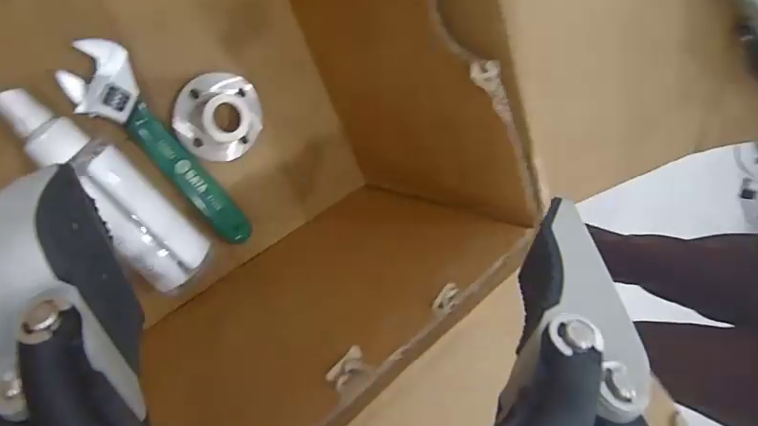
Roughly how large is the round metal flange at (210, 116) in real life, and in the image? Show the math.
True size ≈ 4.6 cm
Opposite edges: (172, 116), (262, 116)
Size in pixels = 262 - 172 = 90 px
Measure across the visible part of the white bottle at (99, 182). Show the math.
True size ≈ 12.0 cm
Opposite edges: (6, 90), (193, 276)
Size in pixels = √((193 - 6)² + (276 - 90)²) = 264 px
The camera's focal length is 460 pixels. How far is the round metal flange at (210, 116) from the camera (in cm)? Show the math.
Depth = focal length · true size / size in pixels = 460 · 4.6 / 90 = 23.5 cm
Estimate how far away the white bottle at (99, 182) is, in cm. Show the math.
Depth = focal length · true size / size in pixels = 460 · 12.0 / 264 = 20.9 cm
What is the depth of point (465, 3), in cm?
16.9
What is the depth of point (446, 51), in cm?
18.5
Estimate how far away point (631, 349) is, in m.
0.083
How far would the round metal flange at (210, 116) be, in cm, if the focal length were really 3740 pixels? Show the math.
Depth = focal length · true size / size in pixels = 3740 · 4.6 / 90 = 191.2 cm
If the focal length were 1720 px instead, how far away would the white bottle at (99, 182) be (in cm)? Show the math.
Depth = focal length · true size / size in pixels = 1720 · 12.0 / 264 = 78.2 cm
